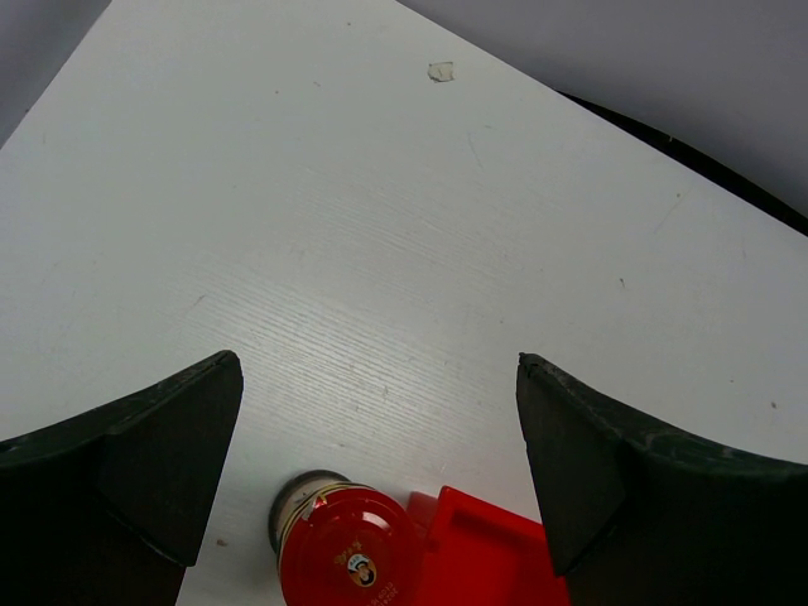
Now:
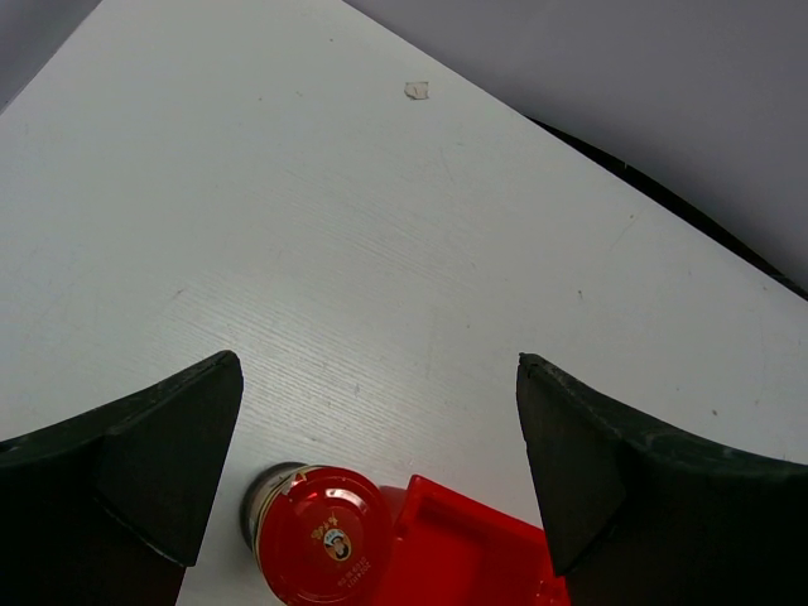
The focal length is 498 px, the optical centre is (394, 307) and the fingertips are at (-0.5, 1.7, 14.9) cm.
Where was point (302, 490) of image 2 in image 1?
[323, 514]
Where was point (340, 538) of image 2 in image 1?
[364, 563]
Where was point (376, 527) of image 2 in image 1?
[403, 548]
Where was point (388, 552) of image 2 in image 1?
[418, 570]
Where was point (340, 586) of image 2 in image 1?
out of view
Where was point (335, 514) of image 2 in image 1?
[359, 538]
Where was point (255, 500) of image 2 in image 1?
[282, 512]
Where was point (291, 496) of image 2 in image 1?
[311, 521]
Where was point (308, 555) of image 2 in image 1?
[331, 582]
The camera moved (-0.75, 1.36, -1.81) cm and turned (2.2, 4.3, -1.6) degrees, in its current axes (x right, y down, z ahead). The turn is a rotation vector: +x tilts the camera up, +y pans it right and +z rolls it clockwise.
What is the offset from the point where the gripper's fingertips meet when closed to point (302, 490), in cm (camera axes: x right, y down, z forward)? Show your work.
Same point in image 1: (323, 514)
Lens distortion: small
Without the rotation = (323, 514) rotated by (-2.2, -4.3, 1.6) degrees = (277, 537)
Disparity in y = 537 - 490 = 47 px
Pixels from centre = 537 - 307 = 230 px
Depth = (focal length × move down - pixels from centre × move ahead) / disparity = (498 × 1.36 - 230 × (-1.81)) / 47 = (677.28 - (-416.3)) / 47 = 1093.58 / 47 = 23.3 cm
Right of the camera = (x - centre x) × depth / focal length = (302 - 394) × 23.3 / 498 = -4.3 cm
Down from the camera = (y - centre y) × depth / focal length = (490 - 307) × 23.3 / 498 = 8.6 cm
From the fingertips = (right, down, depth) - fingertips = (-4.3, 8.6, 23.3) - (-0.5, 1.7, 14.9) = (-3.8, 6.9, 8.4) cm
Between the fingers? no
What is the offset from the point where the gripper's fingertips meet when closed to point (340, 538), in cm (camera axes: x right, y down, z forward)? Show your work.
Same point in image 1: (364, 563)
Lens distortion: small
Without the rotation = (364, 563) rotated by (-2.2, -4.3, 1.6) degrees = (318, 588)
Disparity in y = 588 - 538 = 50 px
Pixels from centre = 588 - 307 = 281 px
Depth = (focal length × move down - pixels from centre × move ahead) / disparity = (498 × 1.36 - 281 × (-1.81)) / 50 = (677.28 - (-508.61)) / 50 = 1185.89 / 50 = 23.7 cm
Right of the camera = (x - centre x) × depth / focal length = (340 - 394) × 23.7 / 498 = -2.6 cm
Down from the camera = (y - centre y) × depth / focal length = (538 - 307) × 23.7 / 498 = 11.0 cm
From the fingertips = (right, down, depth) - fingertips = (-2.6, 11.0, 23.7) - (-0.5, 1.7, 14.9) = (-2.1, 9.3, 8.8) cm
Between the fingers? no
